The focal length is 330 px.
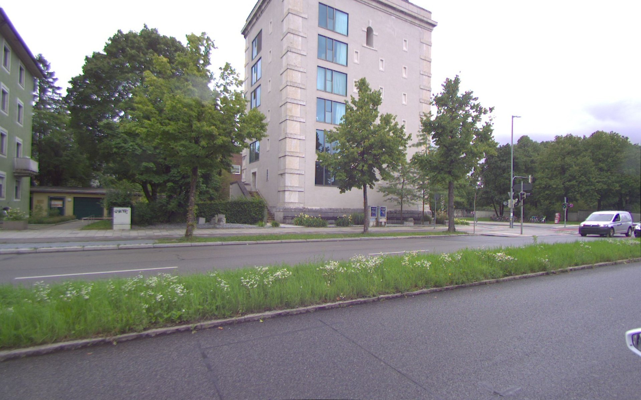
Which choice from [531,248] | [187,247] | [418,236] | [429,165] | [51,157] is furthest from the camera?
[51,157]

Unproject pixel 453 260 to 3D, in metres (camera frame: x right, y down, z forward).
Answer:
(2.67, 1.13, 6.70)

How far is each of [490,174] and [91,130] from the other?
194 ft

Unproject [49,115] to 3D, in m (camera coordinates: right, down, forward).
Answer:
(-28.44, -8.70, 34.16)

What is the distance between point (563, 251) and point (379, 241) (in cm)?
776

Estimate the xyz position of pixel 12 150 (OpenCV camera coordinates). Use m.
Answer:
(-23.72, -3.79, 25.10)

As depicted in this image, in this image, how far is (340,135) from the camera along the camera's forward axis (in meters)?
17.9

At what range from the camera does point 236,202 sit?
24.4 meters

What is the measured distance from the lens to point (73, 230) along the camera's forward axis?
15820 mm

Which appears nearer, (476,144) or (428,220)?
(476,144)

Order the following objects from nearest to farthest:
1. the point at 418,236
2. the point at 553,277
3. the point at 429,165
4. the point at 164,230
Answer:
1. the point at 553,277
2. the point at 164,230
3. the point at 418,236
4. the point at 429,165

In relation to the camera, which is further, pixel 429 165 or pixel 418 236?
pixel 429 165

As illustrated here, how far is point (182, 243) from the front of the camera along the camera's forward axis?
545 inches

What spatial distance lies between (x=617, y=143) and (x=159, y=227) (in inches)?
2585

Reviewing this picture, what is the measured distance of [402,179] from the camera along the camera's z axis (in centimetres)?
3057

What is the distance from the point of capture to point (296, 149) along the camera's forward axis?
94.9 feet

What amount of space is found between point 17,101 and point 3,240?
20.3m

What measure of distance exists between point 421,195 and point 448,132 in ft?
27.2

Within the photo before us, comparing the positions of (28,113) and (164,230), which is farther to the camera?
(28,113)

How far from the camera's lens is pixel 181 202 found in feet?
66.1

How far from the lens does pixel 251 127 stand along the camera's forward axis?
14.2 meters

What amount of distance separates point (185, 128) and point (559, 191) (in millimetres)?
59719

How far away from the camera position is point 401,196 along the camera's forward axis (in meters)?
35.3
